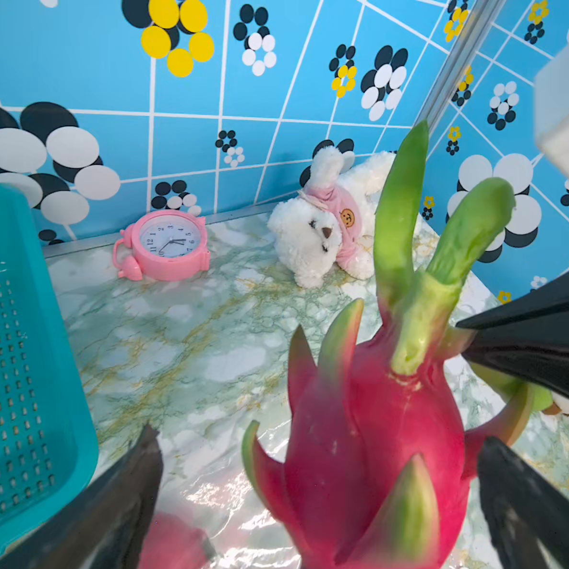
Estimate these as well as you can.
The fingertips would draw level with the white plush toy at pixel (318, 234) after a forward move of 42.4 cm.
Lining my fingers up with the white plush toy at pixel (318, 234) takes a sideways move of 0.7 cm right.
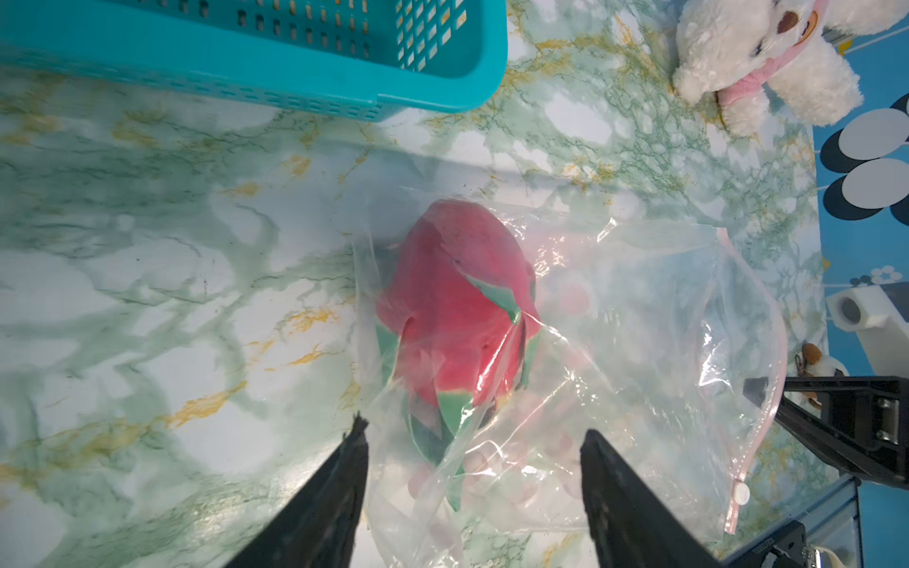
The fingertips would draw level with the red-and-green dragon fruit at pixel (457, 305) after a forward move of 7.6 cm.
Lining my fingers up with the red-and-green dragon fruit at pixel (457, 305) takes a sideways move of 0.6 cm left.
